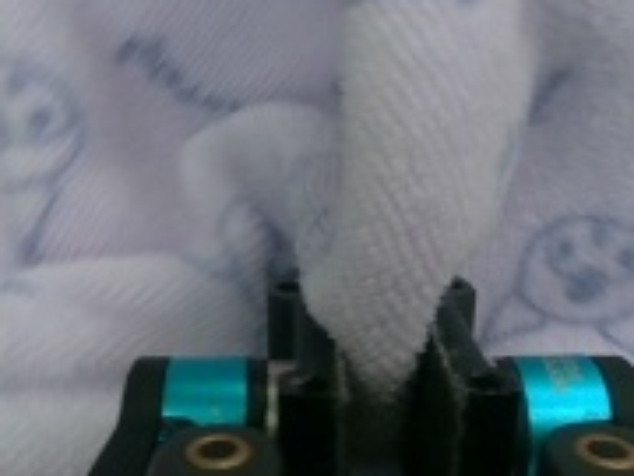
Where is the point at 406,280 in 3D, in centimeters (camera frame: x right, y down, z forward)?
(1.0, 0.5, 8.8)

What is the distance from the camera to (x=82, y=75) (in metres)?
0.125

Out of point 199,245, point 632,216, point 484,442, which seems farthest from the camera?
point 199,245

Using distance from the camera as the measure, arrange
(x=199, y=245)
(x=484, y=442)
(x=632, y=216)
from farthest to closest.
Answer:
(x=199, y=245)
(x=632, y=216)
(x=484, y=442)

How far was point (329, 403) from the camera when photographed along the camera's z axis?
0.255ft

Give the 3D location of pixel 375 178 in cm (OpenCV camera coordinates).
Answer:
(0.6, -0.6, 8.6)

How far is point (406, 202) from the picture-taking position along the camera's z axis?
0.086 m

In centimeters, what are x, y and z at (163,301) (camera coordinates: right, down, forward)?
(-2.3, 1.0, 11.4)

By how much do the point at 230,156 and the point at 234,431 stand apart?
2.32 inches

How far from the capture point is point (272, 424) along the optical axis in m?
0.080

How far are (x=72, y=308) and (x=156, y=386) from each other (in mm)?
34

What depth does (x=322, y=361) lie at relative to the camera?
0.274 ft

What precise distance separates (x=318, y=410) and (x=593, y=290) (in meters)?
0.043

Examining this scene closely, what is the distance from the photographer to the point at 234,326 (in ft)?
0.377

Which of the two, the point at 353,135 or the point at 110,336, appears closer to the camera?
the point at 353,135

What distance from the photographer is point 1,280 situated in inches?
4.67

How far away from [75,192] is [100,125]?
12mm

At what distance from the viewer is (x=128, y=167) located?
12.6 cm

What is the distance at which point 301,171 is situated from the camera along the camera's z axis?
11.2cm

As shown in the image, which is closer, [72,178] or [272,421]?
[272,421]

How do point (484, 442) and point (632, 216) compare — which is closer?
point (484, 442)
